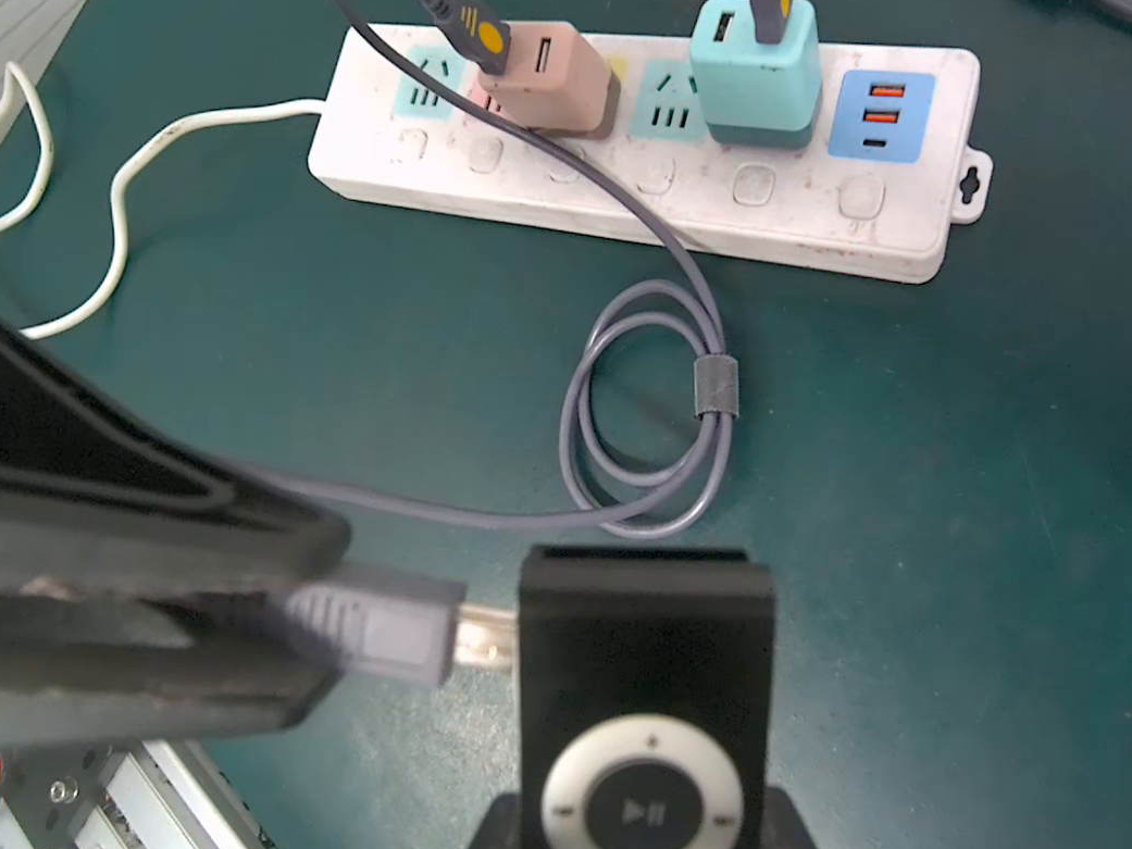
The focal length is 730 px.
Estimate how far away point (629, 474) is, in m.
0.312
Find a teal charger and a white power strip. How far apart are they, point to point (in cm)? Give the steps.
Teal charger: at (758, 80), depth ≈ 25.8 cm
White power strip: at (859, 203), depth ≈ 27.8 cm
Gap across the image ≈ 5.4 cm
Depth gap = 27.8 - 25.8 = 2.0 cm
Total distance = √(gap across the image² + depth gap²) = √(5.4² + 2.0²) = 5.8 cm
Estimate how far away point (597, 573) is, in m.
0.078
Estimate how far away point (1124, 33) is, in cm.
28.7
